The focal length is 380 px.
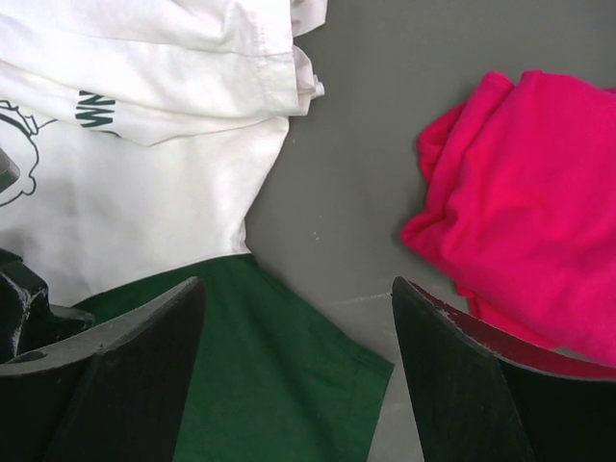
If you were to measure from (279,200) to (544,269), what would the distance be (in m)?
0.209

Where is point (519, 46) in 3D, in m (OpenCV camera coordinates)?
(0.202, -0.179, 0.356)

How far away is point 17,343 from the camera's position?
193 millimetres

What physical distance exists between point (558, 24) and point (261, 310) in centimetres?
39.0

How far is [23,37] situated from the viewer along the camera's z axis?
1.091 ft

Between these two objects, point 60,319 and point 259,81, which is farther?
point 259,81

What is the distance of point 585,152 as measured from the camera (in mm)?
288

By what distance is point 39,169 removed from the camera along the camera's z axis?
0.319 metres

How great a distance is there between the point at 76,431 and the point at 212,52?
0.265 m

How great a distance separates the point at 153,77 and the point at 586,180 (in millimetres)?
347

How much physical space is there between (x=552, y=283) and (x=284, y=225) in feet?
0.680

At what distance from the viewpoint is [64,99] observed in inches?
12.78

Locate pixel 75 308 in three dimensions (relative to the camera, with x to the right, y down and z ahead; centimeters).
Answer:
(-18.9, 6.0, 30.3)

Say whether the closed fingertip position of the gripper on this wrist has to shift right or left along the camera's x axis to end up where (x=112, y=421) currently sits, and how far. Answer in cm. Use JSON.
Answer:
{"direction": "left", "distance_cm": 3.6}

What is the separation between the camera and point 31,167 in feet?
1.047

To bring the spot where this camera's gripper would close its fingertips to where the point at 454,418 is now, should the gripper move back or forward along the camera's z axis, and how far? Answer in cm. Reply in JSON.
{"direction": "back", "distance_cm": 6.0}

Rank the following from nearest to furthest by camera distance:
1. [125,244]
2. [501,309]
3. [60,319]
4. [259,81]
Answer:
1. [60,319]
2. [259,81]
3. [501,309]
4. [125,244]

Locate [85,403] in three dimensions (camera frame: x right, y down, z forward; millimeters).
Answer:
(-40, 30, 66)

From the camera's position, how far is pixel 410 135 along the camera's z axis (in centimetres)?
33.9

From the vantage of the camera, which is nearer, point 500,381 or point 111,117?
point 500,381

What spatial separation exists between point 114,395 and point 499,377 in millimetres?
76

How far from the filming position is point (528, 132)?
28.8cm

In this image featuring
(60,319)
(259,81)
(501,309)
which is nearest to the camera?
(60,319)

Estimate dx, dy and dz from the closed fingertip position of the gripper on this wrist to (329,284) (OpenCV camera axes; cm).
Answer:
(2.2, 2.2, 16.9)

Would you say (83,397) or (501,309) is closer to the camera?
(83,397)

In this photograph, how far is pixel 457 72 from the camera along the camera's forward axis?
13.74 inches

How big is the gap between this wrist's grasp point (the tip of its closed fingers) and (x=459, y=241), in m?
0.169
